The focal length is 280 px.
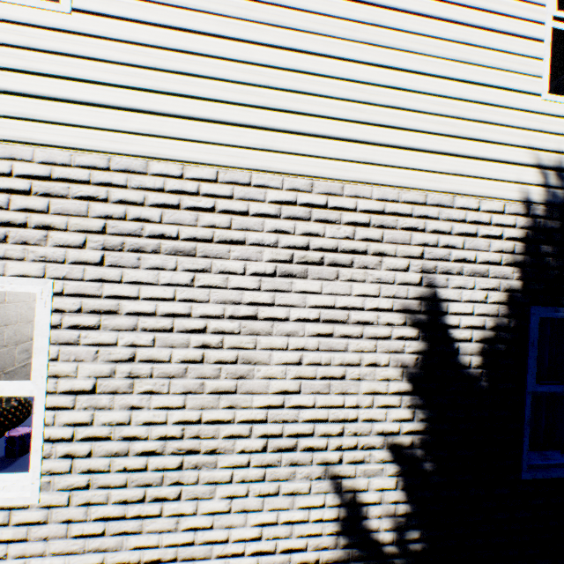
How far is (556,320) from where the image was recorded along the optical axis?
3.06 m

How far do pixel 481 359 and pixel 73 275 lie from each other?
11.2 ft

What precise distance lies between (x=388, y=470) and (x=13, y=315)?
6.81 m

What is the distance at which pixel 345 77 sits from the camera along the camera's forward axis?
7.69 ft

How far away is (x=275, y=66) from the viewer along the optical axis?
2258 mm

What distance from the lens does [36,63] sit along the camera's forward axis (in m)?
2.01

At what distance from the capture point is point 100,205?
2070mm

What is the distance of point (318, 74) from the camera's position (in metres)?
2.31

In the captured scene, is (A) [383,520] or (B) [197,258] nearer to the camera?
(B) [197,258]

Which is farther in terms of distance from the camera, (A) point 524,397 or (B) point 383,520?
(A) point 524,397

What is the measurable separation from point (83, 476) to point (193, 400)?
0.93 meters

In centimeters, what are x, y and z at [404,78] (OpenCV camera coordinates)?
(106, -174, 242)

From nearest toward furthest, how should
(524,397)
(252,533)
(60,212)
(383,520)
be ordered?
(60,212) < (252,533) < (383,520) < (524,397)

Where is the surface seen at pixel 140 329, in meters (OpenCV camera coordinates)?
(-1.06, 0.35, 2.11)

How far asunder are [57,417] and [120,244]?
1.32 m

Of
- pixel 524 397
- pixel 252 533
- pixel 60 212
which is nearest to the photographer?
pixel 60 212

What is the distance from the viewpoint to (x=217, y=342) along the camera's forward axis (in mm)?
2195

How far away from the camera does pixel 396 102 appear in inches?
94.9

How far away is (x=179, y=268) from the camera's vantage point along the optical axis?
2.15 meters

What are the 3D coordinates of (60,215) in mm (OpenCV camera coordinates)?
(-1596, -479, 2031)

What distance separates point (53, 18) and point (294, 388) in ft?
10.7

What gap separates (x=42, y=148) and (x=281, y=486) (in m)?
3.12

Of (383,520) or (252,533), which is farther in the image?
(383,520)
